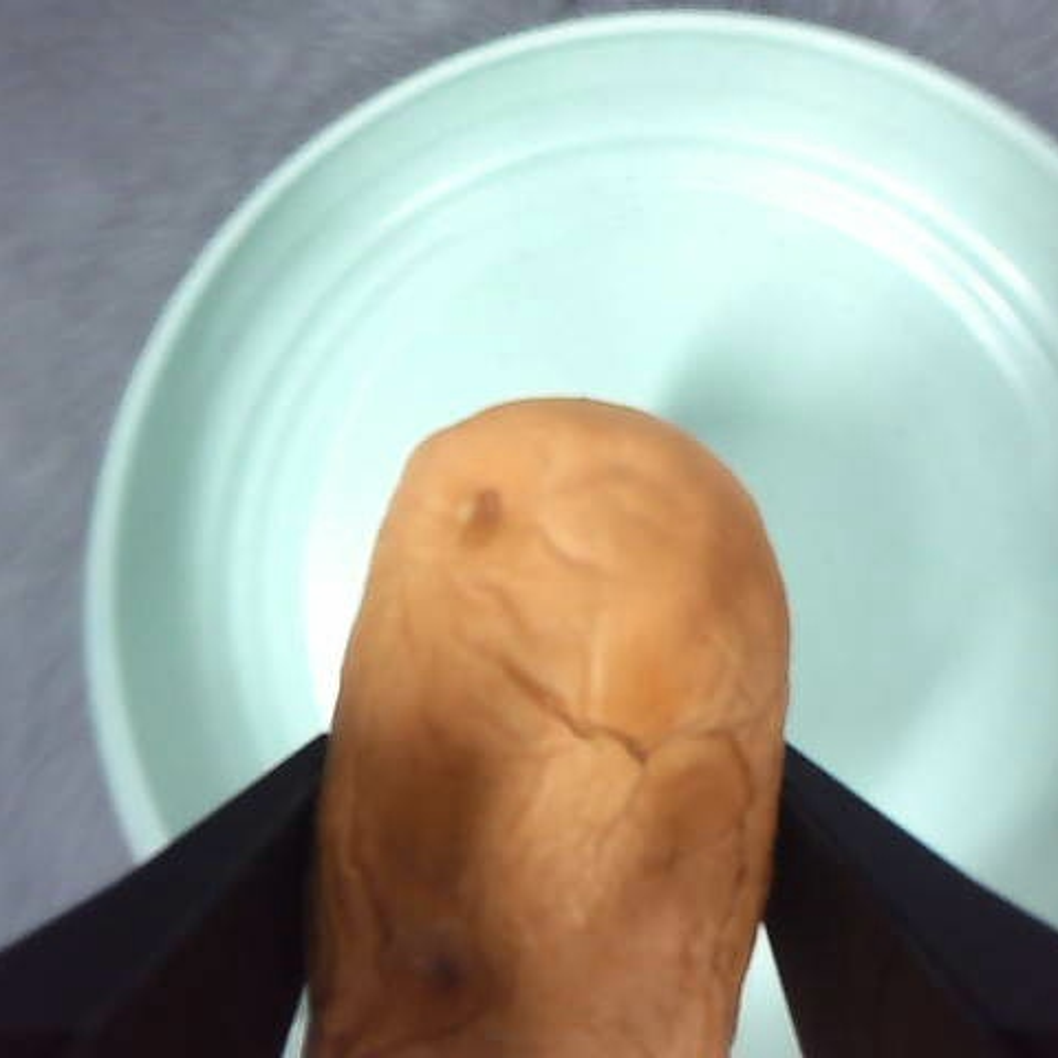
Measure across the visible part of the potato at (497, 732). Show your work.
Physical size ≈ 4.6 cm
Edge pixels: (335, 720), (781, 753)
Apparent size = √((781 − 335)² + (753 − 720)²) = 447 px
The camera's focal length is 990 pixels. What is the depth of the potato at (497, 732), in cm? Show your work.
Distance = focal length × physical size ÷ apparent size = 990 × 4.6 ÷ 447 = 10.2 cm
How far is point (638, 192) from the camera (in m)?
0.191
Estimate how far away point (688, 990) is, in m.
0.095
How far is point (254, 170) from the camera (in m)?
0.212
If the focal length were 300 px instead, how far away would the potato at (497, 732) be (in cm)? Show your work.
Distance = focal length × physical size ÷ apparent size = 300 × 4.6 ÷ 447 = 3.1 cm
